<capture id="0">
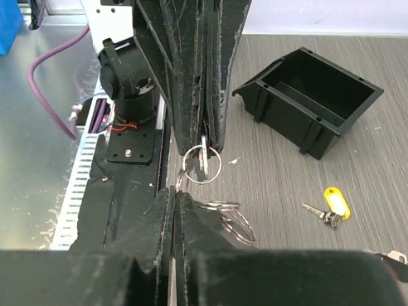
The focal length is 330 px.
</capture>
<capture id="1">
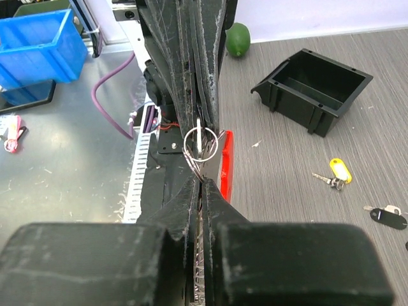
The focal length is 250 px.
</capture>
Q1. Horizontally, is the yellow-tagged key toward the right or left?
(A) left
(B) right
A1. (B)

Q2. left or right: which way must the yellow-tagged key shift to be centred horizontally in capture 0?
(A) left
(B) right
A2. (A)

